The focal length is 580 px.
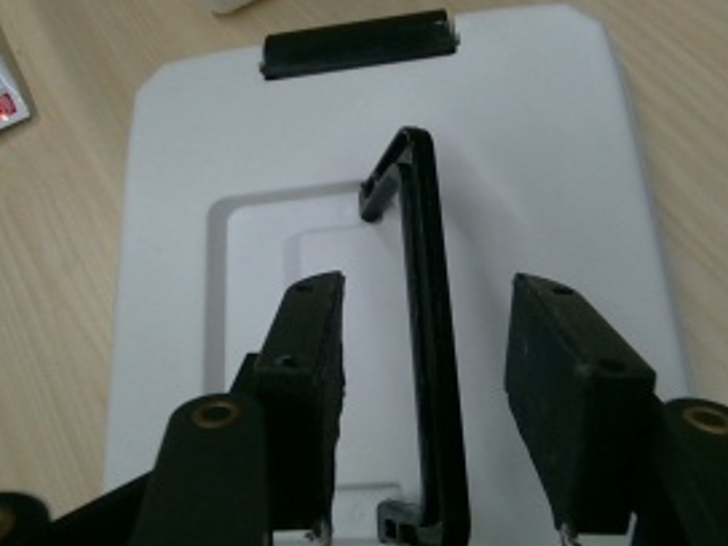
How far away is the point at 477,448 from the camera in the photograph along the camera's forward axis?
165 mm

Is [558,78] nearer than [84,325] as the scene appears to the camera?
Yes

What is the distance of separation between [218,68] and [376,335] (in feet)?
0.382

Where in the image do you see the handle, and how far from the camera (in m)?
(418, 223), 0.122 m

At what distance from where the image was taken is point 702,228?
199 mm

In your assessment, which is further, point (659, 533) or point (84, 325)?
point (84, 325)

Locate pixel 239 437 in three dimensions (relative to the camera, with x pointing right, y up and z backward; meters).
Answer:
(-0.014, -0.019, -0.066)

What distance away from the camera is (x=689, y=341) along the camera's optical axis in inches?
7.47

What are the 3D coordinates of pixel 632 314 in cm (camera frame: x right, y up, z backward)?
(8.0, -1.2, -17.1)

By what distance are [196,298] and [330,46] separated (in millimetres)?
100

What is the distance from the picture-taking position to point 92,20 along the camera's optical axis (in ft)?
0.871

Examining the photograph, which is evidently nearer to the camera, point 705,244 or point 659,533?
point 659,533

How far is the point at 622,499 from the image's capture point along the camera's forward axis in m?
0.075

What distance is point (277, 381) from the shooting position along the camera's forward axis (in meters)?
0.074

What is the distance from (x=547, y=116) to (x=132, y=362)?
15.8 centimetres

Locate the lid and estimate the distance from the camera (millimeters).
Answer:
(244,143), 204 millimeters

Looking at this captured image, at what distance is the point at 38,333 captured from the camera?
0.225 metres

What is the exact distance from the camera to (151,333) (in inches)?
7.45
